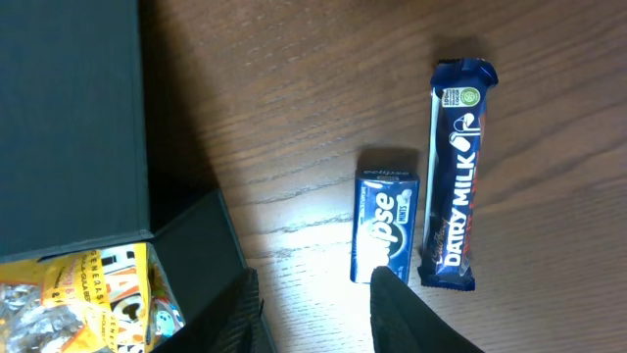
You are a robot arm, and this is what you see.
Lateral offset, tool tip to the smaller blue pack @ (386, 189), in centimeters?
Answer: right 4.5 centimeters
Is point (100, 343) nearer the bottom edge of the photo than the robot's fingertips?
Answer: yes
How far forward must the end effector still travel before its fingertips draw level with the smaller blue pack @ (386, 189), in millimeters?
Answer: approx. 100 millimeters
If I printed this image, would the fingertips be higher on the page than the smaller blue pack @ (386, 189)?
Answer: no
